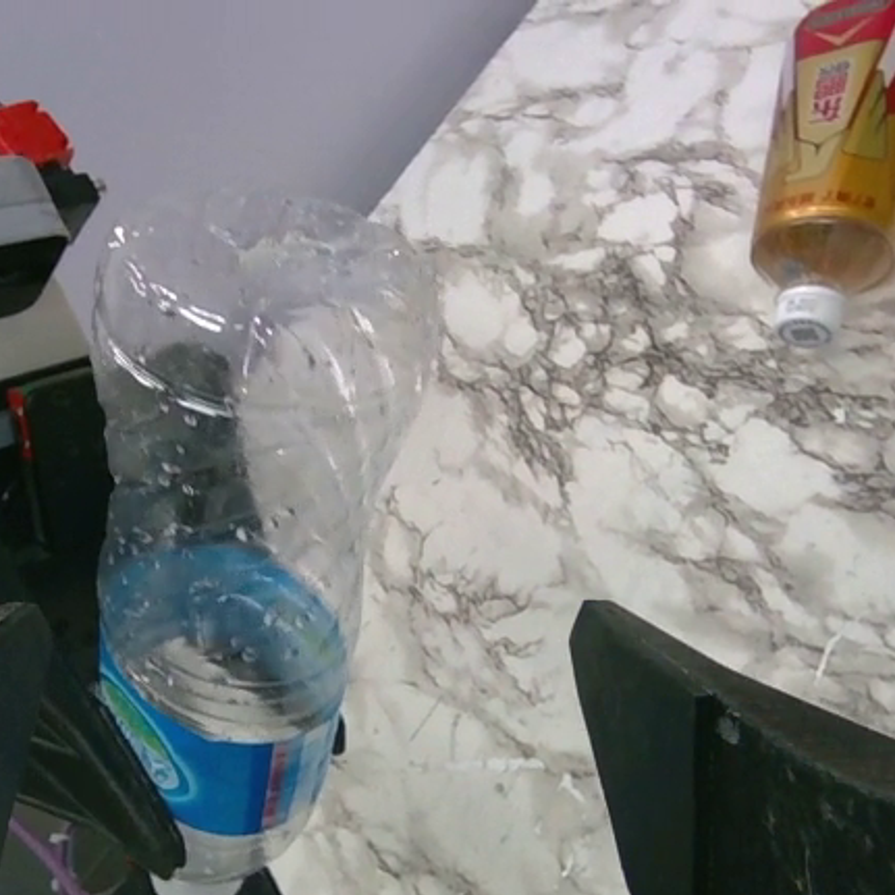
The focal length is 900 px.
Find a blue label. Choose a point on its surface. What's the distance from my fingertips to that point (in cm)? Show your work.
Where the fingertips would meet: pixel (303, 616), depth ≈ 14.9 cm
Blue label: pixel (237, 788), depth ≈ 20.9 cm
Ahead = object depth - fingertip depth = 20.9 - 14.9 = 6.0 cm
Right of the fingertips ≈ -1.8 cm
Down from the fingertips ≈ 4.8 cm
Total distance = √(ahead² + right² + down²) = √(6.0² + (-1.8)² + 4.8²) = 7.9 cm
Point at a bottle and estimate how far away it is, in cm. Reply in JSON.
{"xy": [860, 63], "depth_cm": 43.3}
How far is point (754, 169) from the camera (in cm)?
53.0
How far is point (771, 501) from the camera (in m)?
0.44
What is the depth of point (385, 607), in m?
0.58
